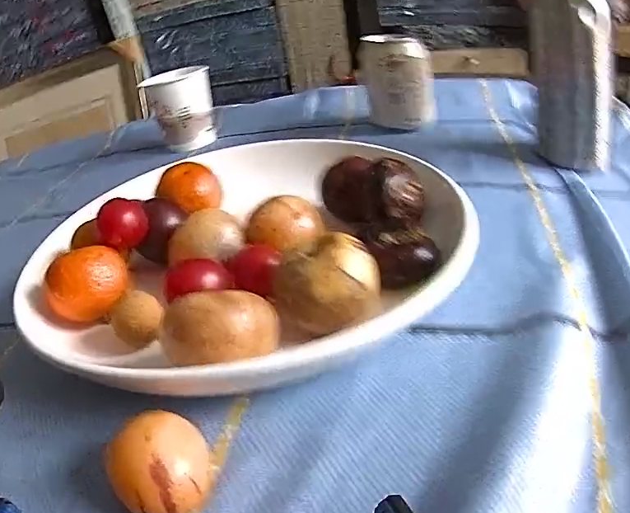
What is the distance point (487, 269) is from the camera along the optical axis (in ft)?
0.882

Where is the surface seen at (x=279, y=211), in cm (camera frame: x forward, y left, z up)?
(26.4, 1.8, 2.3)

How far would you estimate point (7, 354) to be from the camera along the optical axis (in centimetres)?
25.5

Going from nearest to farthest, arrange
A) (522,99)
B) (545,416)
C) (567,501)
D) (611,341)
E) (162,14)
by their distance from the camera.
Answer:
(567,501)
(545,416)
(611,341)
(522,99)
(162,14)

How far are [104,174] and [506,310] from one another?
43.7 centimetres

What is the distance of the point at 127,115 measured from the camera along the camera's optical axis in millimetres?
1298

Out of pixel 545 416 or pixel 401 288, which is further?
pixel 401 288

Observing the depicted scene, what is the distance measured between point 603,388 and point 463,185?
202mm

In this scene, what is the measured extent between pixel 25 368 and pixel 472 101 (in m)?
0.500

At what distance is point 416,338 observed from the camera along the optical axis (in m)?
0.228

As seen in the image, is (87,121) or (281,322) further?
(87,121)

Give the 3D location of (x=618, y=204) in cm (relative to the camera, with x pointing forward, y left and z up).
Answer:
(32.1, -22.2, 4.9)

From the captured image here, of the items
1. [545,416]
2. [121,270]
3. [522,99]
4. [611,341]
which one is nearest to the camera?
[545,416]

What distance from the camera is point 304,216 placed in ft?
0.872

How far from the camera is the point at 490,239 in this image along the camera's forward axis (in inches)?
11.57

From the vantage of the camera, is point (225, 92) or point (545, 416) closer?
point (545, 416)

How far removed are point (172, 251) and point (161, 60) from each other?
4.105 feet

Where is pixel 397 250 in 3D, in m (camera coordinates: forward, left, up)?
(0.241, -0.039, 0.004)

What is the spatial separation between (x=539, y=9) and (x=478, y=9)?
3.155 ft

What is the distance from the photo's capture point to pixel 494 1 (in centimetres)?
113.5

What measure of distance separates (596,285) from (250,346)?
19.1cm

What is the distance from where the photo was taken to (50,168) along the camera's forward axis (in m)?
0.594

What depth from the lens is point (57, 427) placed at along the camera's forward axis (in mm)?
201
